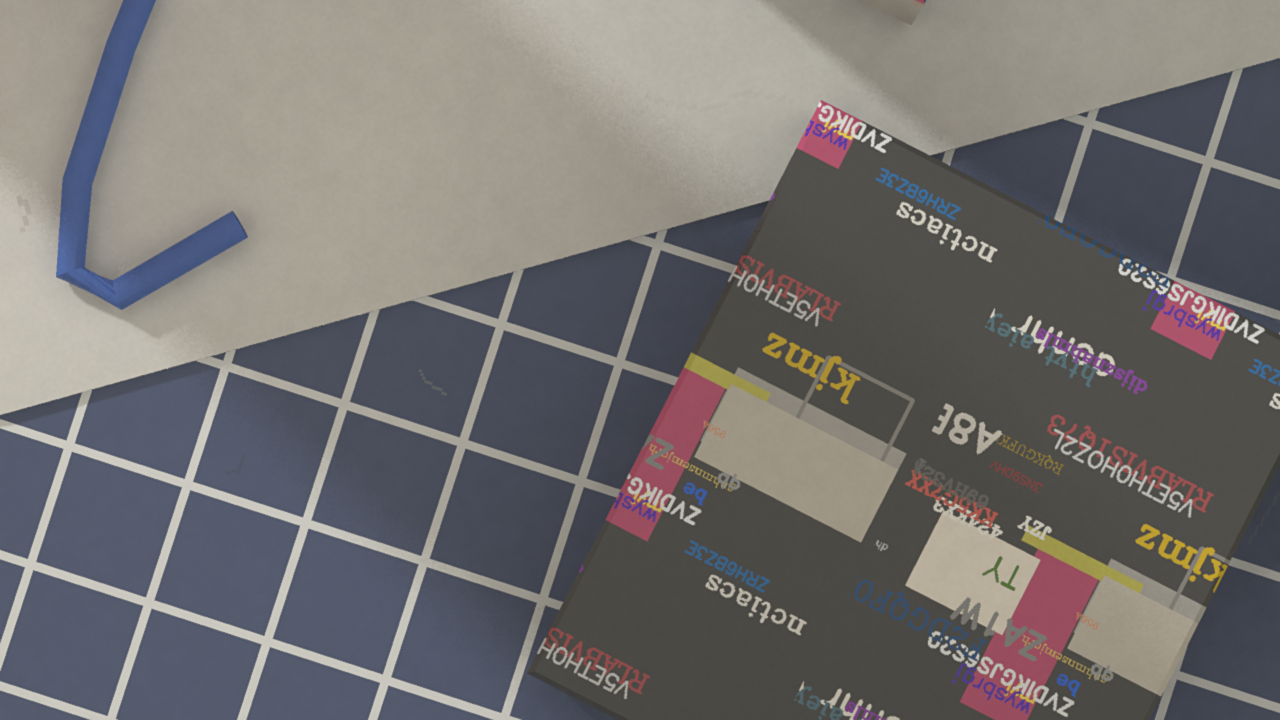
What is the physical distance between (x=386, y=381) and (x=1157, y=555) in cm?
11.4

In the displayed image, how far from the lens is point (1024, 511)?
2.121ft

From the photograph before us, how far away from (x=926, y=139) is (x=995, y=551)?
6.5 centimetres

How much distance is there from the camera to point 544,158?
67.5 cm

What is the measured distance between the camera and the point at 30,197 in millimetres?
675

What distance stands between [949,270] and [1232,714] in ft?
0.266

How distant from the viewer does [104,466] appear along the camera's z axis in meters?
0.676

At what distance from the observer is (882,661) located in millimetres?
646

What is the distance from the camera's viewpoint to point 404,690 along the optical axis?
675mm

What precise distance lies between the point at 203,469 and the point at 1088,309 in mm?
130

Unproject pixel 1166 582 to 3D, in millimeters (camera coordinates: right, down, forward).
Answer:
(73, 31, 646)

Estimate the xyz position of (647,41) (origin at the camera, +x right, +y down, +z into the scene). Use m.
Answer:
(0.001, -0.046, 0.675)

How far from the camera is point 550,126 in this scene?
0.675m

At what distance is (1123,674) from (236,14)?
15.8cm

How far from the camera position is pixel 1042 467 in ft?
2.121

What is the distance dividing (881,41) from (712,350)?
58 millimetres

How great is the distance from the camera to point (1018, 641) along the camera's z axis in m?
0.646

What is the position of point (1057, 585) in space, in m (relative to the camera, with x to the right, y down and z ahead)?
(0.058, 0.031, 0.646)
